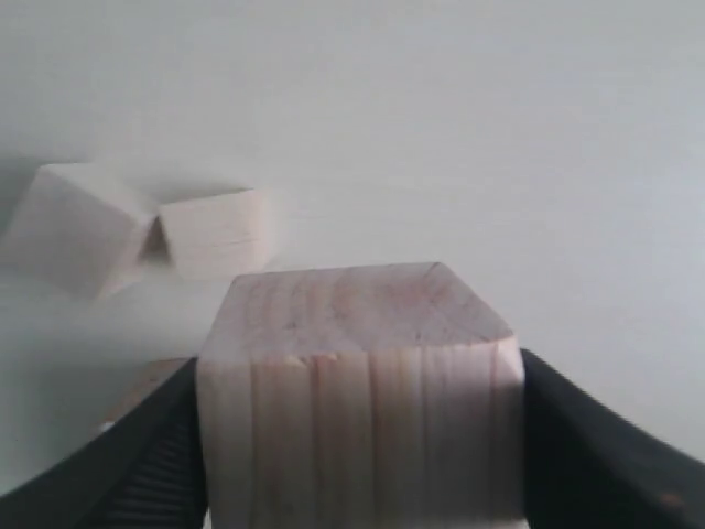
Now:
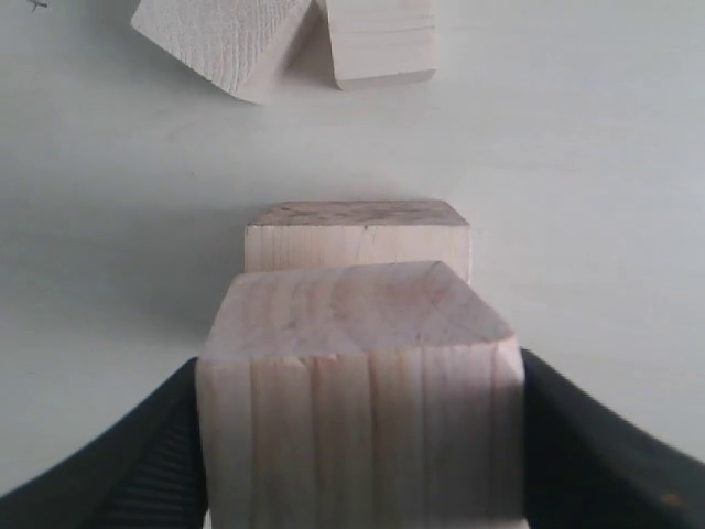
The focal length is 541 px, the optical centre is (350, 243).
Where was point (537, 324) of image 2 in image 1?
hidden
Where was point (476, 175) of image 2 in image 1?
hidden
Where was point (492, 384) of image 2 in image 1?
moved
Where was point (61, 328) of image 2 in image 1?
out of view
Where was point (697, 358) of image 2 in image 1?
hidden
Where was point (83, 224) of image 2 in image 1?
out of view
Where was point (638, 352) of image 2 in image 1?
hidden
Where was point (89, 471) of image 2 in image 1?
on the gripper
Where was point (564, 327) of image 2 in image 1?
hidden
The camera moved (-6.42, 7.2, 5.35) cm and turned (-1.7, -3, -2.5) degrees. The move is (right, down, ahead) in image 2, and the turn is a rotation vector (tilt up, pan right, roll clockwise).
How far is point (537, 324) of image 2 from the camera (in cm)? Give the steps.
In image 1: hidden, so can't triangulate
Depth by eye ≈ 27.1 cm
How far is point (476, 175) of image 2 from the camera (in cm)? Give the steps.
In image 1: hidden, so can't triangulate
Depth by eye ≈ 26.0 cm
